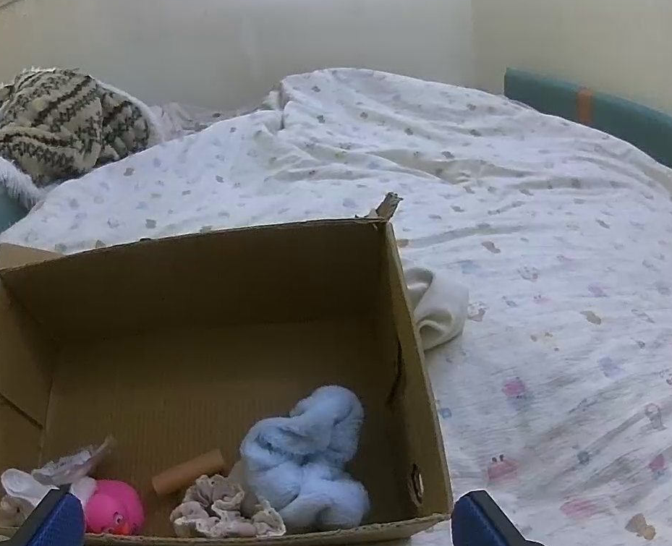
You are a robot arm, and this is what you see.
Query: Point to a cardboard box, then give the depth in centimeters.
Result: x=196, y=280, 30.3 cm
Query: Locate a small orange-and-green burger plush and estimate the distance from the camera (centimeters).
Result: I don't see a small orange-and-green burger plush.
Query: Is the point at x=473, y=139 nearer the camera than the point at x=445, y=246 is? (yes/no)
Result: No.
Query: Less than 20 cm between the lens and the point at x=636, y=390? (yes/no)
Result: No.
